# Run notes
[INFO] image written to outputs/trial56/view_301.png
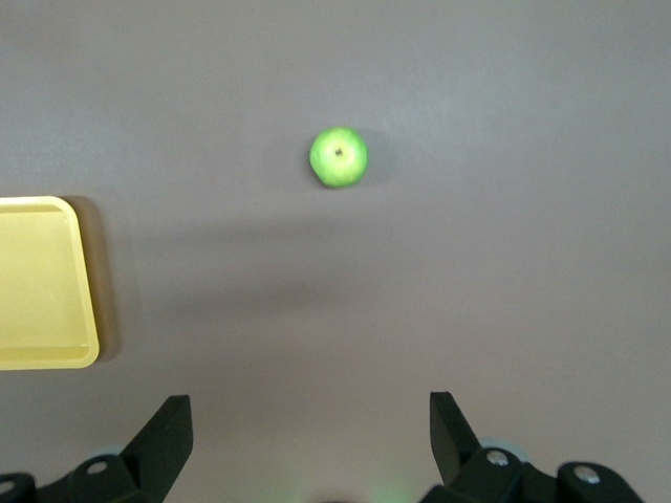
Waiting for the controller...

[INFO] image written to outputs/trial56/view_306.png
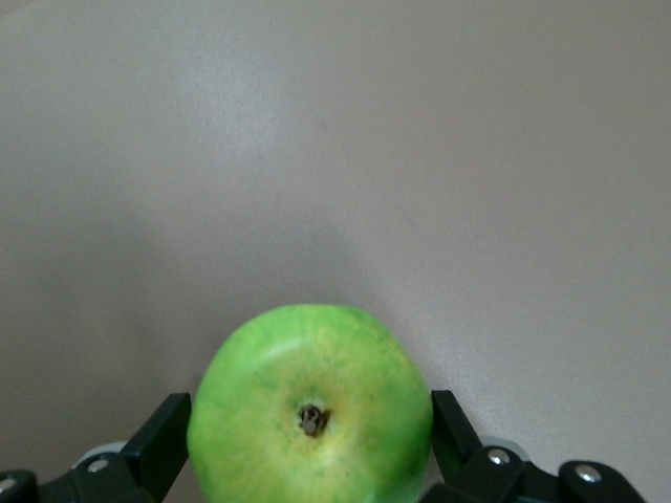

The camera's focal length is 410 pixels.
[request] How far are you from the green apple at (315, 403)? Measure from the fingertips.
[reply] 2.0 in.
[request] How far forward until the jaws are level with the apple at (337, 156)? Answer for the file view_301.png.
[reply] 14.1 in.
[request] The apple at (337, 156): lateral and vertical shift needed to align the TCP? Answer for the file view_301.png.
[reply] 0.6 in to the right, 5.5 in up.
